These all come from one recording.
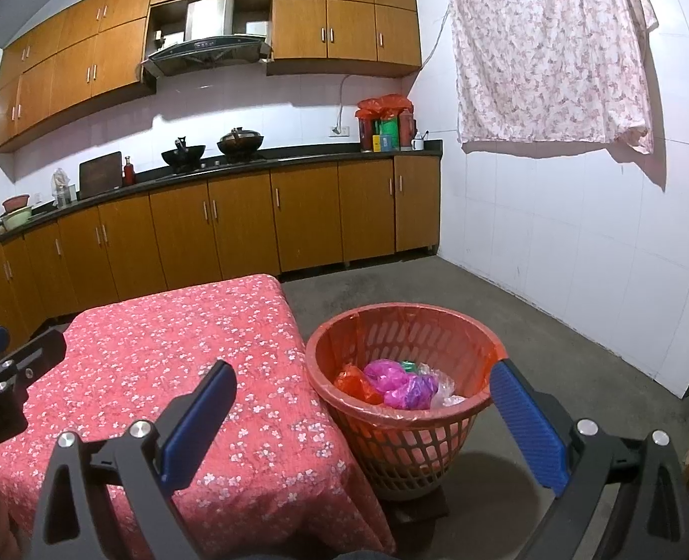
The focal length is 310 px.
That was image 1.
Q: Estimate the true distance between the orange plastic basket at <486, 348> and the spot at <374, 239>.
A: 5 ft.
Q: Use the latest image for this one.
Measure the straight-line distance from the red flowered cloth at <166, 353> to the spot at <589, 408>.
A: 4 ft.
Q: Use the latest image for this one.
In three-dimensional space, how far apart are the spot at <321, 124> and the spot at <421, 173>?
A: 3 ft.
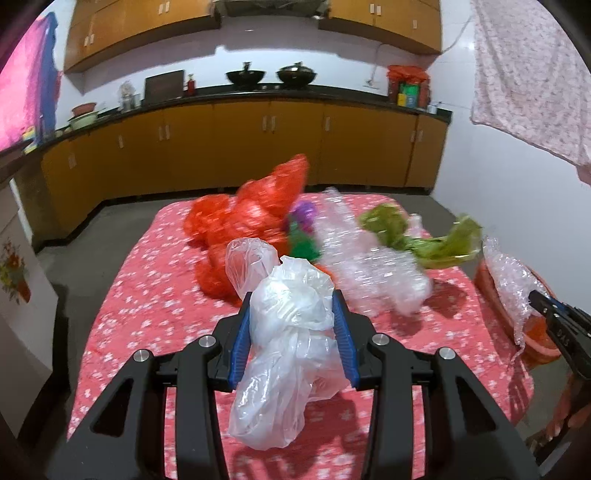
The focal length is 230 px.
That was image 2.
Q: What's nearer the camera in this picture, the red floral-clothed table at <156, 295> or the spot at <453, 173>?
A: The red floral-clothed table at <156, 295>.
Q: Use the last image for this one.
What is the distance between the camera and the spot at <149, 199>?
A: 5 ft.
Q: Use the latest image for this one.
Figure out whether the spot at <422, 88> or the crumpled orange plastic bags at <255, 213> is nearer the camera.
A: The crumpled orange plastic bags at <255, 213>.
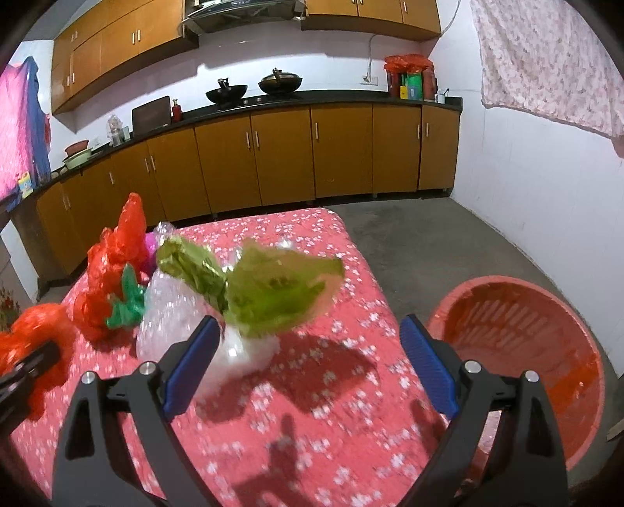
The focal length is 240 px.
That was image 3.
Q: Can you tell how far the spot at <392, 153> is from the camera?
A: 5 ft.
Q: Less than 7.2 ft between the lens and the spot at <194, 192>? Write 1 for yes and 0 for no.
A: 1
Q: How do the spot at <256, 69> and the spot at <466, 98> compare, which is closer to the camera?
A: The spot at <466, 98>.
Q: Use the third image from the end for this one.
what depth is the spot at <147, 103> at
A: 6 ft.
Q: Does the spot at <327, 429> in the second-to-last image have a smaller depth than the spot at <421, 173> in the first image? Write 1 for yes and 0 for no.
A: 1
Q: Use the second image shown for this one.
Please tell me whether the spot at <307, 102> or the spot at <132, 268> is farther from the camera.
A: The spot at <307, 102>.
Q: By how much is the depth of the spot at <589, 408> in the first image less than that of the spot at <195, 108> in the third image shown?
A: 3 ft.
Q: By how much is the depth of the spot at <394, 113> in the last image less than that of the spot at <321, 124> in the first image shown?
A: 3 ft.
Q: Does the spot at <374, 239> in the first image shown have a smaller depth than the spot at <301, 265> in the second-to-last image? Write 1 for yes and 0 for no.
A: 0
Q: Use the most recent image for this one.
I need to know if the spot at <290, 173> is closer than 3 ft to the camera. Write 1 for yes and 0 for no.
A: 0
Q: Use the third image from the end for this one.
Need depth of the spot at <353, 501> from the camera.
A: 1 ft.
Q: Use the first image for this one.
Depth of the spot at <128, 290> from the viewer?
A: 5 ft.
